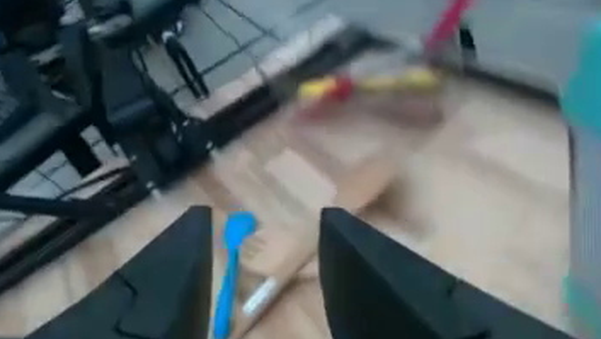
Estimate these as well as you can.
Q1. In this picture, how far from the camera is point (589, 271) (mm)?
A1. Roughly 421mm

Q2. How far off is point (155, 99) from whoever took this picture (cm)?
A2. Roughly 77.4cm

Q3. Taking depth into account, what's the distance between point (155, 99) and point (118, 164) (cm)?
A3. Roughly 19.8cm

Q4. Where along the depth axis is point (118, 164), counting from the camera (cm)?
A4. Roughly 91.6cm

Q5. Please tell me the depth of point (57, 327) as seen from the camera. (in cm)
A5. Roughly 6.0cm

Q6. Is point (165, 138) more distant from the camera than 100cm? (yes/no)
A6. No

